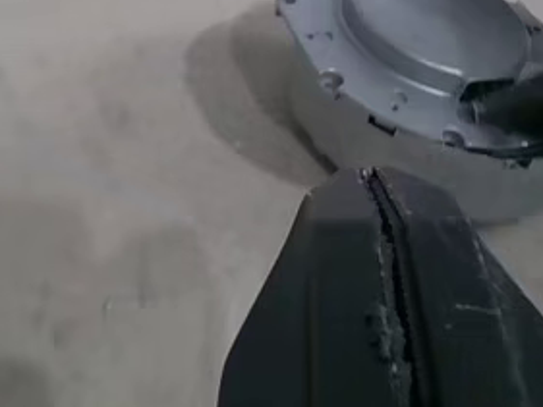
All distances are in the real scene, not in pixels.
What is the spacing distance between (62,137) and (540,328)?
0.510 feet

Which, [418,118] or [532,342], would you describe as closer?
[532,342]

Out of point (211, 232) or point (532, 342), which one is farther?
point (211, 232)

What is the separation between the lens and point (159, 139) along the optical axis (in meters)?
0.207

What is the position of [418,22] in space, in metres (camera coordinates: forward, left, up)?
(0.206, -0.041, 0.051)

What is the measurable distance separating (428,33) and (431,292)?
14.8cm

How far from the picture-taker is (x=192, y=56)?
236 millimetres

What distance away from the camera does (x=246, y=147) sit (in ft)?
0.700

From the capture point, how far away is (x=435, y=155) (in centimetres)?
18.9

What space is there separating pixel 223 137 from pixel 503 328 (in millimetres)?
154

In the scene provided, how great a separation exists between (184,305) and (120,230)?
25 mm

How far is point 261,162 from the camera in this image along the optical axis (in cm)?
21.0

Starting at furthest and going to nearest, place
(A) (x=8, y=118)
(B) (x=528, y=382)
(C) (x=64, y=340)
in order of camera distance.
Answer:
(A) (x=8, y=118) → (C) (x=64, y=340) → (B) (x=528, y=382)

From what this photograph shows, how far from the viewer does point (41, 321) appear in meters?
0.163

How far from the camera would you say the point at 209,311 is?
17.3 centimetres

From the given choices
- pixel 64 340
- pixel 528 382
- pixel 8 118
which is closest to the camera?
pixel 528 382

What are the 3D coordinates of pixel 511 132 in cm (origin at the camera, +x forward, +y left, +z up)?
(19.0, -6.1, 1.8)

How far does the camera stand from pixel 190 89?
0.738 feet

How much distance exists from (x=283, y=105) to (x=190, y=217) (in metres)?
0.056

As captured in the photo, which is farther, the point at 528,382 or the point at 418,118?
the point at 418,118

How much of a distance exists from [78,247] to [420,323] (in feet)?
0.410

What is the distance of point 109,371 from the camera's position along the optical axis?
159 mm

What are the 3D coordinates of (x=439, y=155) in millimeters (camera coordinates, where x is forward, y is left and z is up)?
(188, -42, 12)
